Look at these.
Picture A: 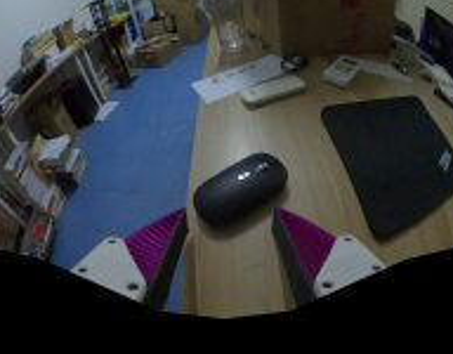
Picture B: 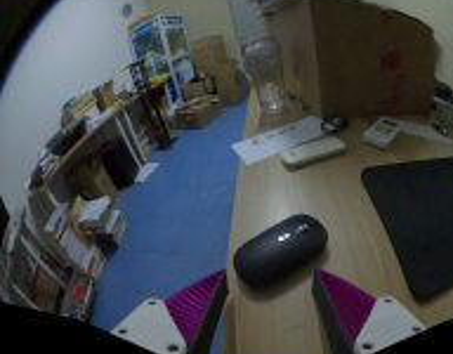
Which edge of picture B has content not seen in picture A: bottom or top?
top
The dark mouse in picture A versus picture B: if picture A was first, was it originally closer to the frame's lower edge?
no
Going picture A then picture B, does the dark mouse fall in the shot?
yes
